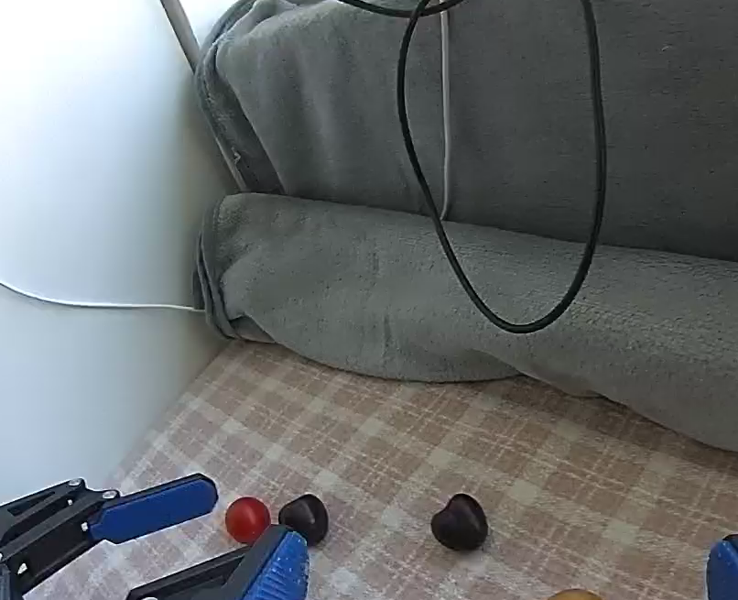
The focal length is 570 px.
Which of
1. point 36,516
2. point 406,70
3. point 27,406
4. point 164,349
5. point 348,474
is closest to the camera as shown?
point 36,516

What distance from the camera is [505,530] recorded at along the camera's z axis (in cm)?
22.1

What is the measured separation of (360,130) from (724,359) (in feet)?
0.746

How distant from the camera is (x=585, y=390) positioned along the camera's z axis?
0.241 m

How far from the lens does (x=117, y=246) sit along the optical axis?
1.249 feet

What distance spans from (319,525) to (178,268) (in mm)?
239

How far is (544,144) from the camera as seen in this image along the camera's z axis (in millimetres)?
236

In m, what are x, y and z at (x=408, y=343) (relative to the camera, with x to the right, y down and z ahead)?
(0.022, 0.023, 0.306)

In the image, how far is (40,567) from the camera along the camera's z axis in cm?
18.1

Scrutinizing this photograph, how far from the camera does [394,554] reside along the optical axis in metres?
0.235

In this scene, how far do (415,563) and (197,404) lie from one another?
0.221m

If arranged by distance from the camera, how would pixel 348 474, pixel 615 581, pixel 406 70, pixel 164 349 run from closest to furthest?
pixel 615 581 → pixel 406 70 → pixel 348 474 → pixel 164 349

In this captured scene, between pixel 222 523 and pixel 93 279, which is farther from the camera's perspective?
pixel 93 279

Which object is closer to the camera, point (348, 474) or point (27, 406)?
point (348, 474)

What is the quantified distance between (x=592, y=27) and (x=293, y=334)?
25.8cm

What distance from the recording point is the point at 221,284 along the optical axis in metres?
0.393

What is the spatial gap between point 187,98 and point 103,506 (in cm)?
30.0

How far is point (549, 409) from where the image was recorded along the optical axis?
26.1cm

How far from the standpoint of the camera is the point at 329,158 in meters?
0.351

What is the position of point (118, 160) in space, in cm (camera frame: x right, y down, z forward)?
(-18.3, -10.2, 37.0)

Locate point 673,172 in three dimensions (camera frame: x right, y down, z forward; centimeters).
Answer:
(11.7, -5.5, 19.7)

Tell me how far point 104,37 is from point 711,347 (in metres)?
0.412

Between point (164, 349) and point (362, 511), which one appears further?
point (164, 349)
